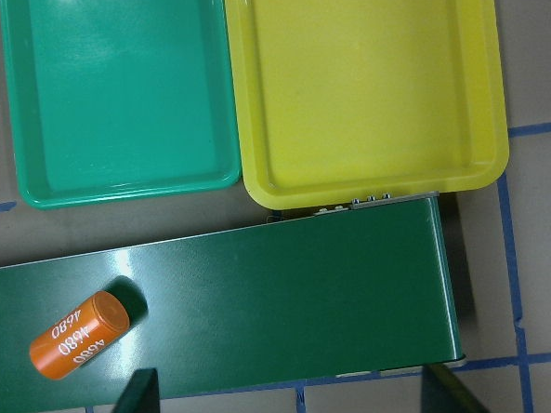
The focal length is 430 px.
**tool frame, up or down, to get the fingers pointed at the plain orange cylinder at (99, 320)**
down

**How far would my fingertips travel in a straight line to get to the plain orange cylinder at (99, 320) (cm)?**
28.5

